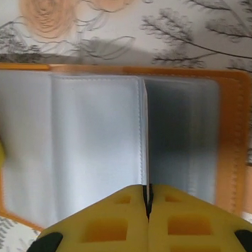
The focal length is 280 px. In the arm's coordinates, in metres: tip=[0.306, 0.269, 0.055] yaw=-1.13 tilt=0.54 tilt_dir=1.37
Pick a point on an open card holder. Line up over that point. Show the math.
Open card holder: pixel (234, 129)
Going straight down, the gripper lands at: (180, 163)
Gap right in the picture ≈ 0.023 m
Gap up in the picture ≈ 0.016 m
Picture right, in the arm's axes = (cos(yaw), sin(yaw)) = (cos(-1.13), sin(-1.13)) = (0.427, -0.904)
Picture up, in the arm's axes = (-sin(yaw), cos(yaw)) = (0.904, 0.427)
Move = gap right × picture right + gap up × picture up = 0.023 × (0.427, -0.904) + 0.016 × (0.904, 0.427) = (0.024, -0.014) m
Target = tip + move = (0.306, 0.269) + (0.024, -0.014) = (0.330, 0.255) m
Length of the move = √(0.024² + (-0.014)²) = 0.028 m
Lined up before moving (within 0.02 m)? 0.028 ≥ 0.02, so no
